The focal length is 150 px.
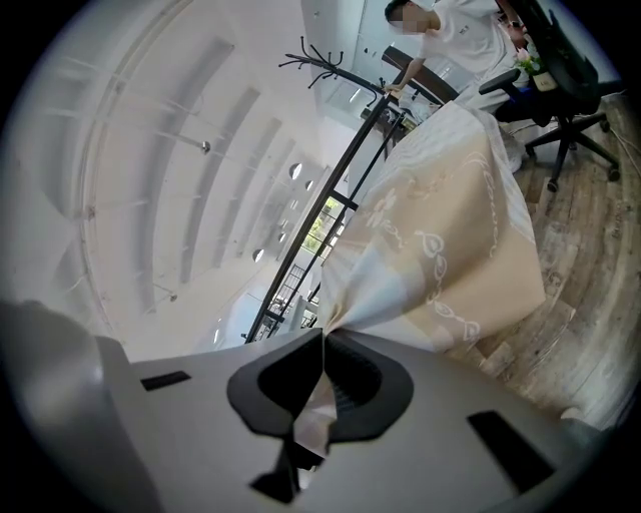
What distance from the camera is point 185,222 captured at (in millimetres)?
2738

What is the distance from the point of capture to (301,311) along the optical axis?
1093 millimetres

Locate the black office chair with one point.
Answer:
(567, 71)

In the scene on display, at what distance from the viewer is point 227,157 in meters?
2.911

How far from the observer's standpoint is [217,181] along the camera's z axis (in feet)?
10.126

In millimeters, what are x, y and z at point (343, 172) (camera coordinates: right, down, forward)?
(143, -573, 972)

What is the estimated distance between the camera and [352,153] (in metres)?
0.907

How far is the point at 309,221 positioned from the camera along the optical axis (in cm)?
104.3

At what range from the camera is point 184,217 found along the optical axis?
2649 millimetres

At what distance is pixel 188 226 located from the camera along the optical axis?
2886mm
